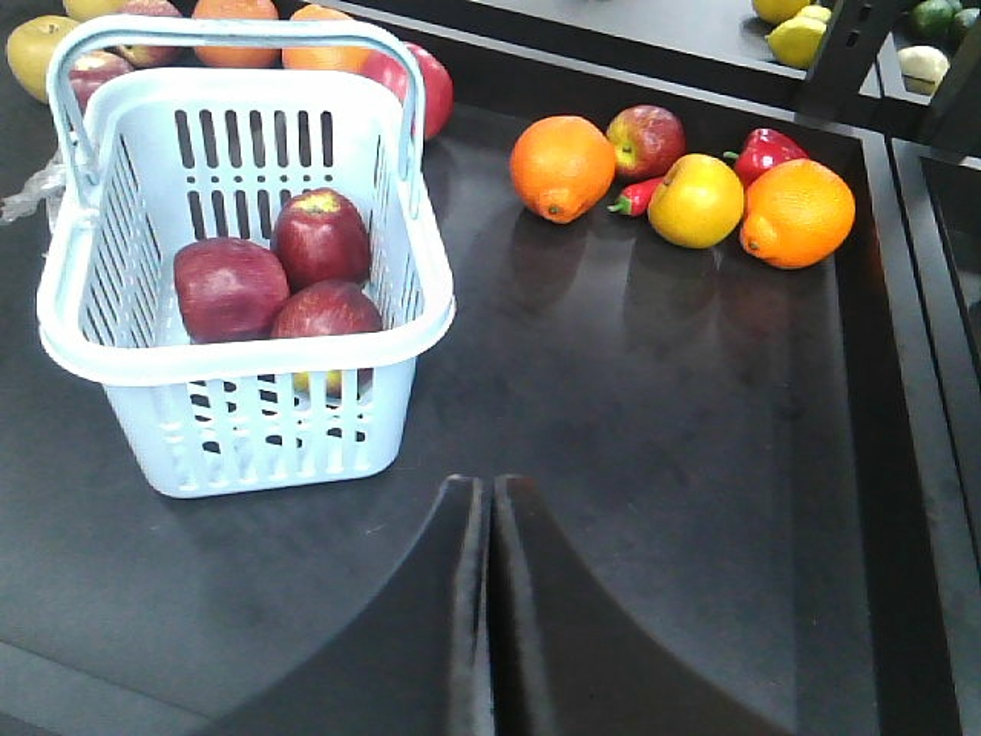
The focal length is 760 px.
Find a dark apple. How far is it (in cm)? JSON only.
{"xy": [322, 244], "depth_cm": 52.8}
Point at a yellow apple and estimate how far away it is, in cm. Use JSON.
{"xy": [32, 42], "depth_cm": 68.6}
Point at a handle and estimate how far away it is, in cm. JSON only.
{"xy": [120, 29], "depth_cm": 36.2}
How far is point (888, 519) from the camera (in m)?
0.47
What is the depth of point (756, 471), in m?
0.52
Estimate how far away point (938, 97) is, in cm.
75.5
